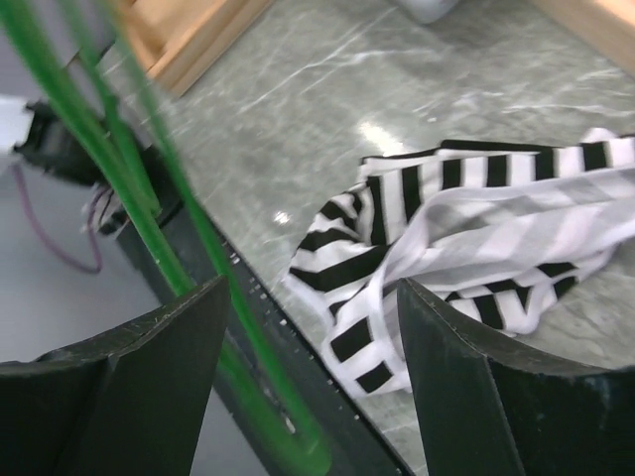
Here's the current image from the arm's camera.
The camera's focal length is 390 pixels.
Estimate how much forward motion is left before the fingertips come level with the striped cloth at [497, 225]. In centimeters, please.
12.1cm.
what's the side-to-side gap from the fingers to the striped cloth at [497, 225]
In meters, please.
Roughly 0.139m to the right.
